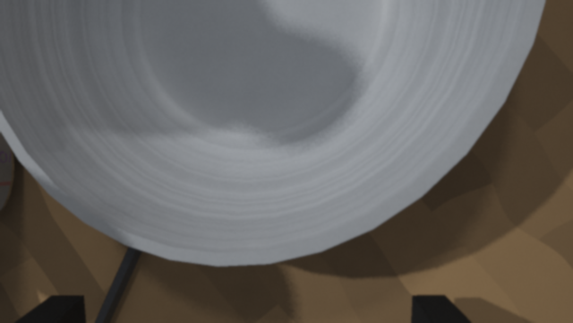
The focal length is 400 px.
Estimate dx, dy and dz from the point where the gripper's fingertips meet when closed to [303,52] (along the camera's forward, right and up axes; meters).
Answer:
(0.015, 0.015, 0.072)

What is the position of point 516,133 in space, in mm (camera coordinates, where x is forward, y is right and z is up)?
(110, 63, 8)

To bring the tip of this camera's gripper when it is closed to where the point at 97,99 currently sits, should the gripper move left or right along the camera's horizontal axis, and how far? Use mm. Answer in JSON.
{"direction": "left", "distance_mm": 46}

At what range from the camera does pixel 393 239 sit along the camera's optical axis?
0.12 metres

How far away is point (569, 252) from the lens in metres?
0.11

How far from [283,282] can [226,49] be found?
0.07m

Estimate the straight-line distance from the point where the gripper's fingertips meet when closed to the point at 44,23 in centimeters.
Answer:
10.0

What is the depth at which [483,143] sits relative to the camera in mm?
112

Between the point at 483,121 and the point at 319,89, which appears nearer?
the point at 483,121

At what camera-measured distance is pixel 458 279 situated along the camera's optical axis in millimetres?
114

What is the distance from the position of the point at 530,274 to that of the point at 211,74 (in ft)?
0.35

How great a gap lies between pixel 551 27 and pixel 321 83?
63 mm

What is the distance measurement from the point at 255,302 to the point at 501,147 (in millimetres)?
86

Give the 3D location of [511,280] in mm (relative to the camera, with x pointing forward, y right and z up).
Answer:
(112, 62, -33)

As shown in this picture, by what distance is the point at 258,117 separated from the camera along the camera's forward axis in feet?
0.40

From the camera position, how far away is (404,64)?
0.10 metres

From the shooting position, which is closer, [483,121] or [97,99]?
[483,121]

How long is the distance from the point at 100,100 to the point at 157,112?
0.02 metres

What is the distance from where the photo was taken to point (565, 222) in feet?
0.36

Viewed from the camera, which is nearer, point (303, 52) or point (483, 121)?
point (483, 121)

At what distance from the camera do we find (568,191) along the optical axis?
0.354 ft

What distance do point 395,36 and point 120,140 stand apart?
8.2cm

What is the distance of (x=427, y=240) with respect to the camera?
0.12m

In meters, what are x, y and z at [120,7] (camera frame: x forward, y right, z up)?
(0.126, -0.052, 0.048)
